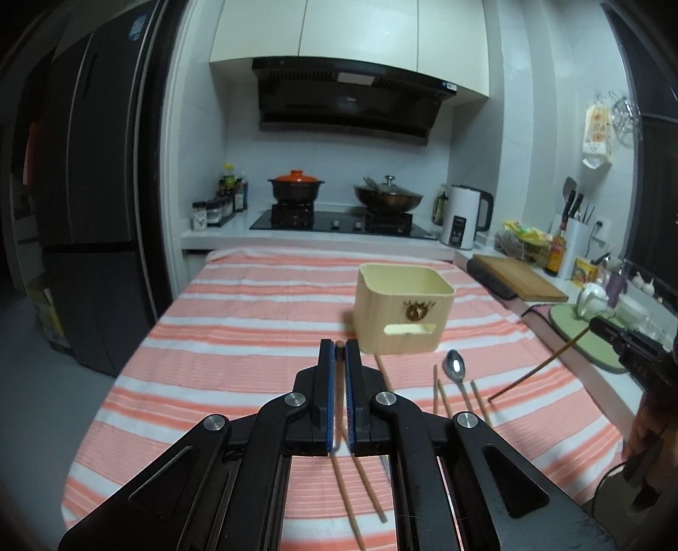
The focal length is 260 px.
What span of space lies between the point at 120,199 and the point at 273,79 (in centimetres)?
82.4

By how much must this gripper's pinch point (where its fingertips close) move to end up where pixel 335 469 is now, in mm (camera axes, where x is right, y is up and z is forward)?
(-1, -184, 116)

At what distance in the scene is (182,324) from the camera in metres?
0.464

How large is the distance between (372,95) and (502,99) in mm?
616

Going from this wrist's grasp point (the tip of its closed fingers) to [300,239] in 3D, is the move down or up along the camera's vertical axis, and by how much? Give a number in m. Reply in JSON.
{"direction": "up", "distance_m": 0.173}

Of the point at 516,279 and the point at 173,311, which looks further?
the point at 516,279

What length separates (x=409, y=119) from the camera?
110.0cm

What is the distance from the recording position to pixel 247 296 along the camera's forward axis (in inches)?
23.55

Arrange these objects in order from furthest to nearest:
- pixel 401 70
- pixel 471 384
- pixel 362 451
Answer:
pixel 401 70
pixel 471 384
pixel 362 451

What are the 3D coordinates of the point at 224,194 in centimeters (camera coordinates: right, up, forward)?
(-55.1, 42.3, 115.5)

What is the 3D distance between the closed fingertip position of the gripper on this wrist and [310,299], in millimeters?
487

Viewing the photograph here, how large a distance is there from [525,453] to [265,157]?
1.514 meters

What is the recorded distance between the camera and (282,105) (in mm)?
1023

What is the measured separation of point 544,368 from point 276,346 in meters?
0.545

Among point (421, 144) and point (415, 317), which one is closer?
point (415, 317)

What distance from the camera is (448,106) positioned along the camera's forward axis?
3.917 ft

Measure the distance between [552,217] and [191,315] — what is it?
51.53 inches

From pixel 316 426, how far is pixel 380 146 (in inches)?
57.80

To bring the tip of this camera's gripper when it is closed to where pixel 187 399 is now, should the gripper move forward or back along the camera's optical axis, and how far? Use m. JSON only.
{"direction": "forward", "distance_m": 0.177}

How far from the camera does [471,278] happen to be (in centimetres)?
79.4

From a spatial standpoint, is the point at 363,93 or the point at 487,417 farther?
the point at 363,93

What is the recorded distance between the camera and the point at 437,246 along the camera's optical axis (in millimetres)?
946

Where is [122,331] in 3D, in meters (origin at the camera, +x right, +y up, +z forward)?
(-0.987, -0.235, 0.890)

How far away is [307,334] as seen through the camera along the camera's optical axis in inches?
19.36

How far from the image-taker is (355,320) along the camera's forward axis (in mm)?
499

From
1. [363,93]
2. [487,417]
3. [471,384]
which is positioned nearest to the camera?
[487,417]

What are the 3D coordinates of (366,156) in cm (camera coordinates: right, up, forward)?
(16.5, 67.6, 130.7)
